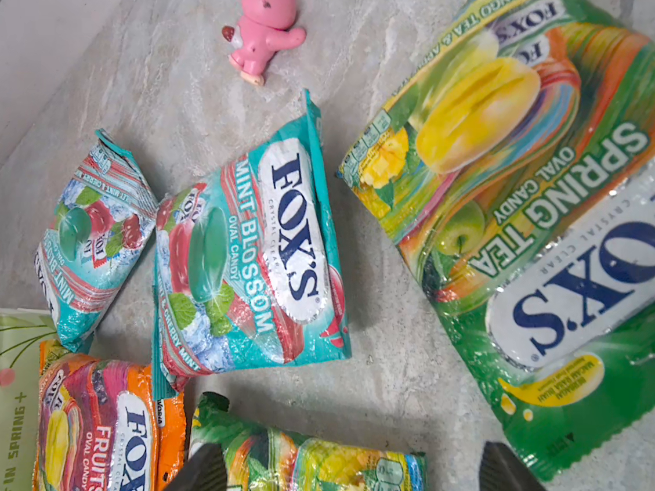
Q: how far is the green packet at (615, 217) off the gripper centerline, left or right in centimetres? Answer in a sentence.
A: I'd say 9.8 cm to the right.
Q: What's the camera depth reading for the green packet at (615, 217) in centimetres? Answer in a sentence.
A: It's about 14.1 cm away.
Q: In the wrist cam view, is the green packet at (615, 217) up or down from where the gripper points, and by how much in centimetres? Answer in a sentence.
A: You need 3.1 cm up.
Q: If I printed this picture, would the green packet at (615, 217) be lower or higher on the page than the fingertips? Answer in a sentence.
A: The green packet at (615, 217) is higher in the picture.
